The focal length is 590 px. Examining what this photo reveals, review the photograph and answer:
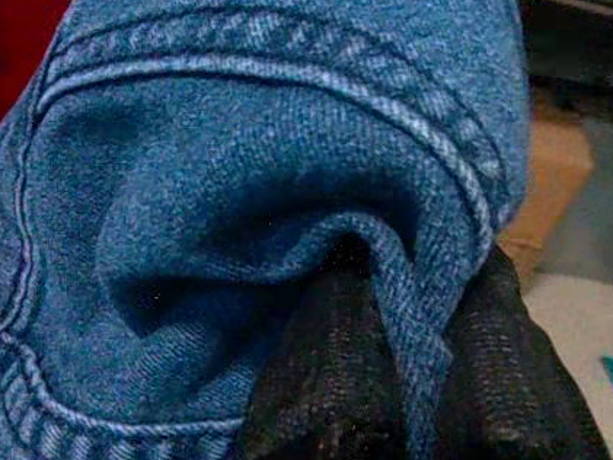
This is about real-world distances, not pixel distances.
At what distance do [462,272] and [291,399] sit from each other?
26 mm

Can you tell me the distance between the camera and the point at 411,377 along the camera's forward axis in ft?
0.22

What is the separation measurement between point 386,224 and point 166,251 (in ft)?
0.10

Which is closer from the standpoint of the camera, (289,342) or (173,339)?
(289,342)

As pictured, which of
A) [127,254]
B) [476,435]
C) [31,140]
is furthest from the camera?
[31,140]

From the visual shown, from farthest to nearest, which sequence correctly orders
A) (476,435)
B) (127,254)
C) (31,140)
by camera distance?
(31,140) → (127,254) → (476,435)

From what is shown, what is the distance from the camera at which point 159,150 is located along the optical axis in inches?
3.38

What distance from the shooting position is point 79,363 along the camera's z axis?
0.11m

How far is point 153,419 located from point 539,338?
6.0cm

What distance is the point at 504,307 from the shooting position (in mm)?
72

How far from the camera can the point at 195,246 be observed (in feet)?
0.27

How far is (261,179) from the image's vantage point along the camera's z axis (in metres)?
0.07

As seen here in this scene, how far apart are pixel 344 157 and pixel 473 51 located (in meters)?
0.03

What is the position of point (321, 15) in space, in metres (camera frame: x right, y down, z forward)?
(0.002, -0.030, 0.079)

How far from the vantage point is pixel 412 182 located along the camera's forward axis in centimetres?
7.1

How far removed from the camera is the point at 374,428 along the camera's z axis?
5.8 cm

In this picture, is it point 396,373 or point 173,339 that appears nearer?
point 396,373

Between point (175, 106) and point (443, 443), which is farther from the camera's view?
point (175, 106)

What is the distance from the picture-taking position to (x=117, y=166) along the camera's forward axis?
9.6 cm

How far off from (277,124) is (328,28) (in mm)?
16

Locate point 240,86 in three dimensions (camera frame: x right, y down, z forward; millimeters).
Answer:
(-9, -19, 80)

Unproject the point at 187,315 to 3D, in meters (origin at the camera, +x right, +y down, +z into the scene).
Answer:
(-0.018, 0.013, 0.092)

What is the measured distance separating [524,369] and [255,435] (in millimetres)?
30
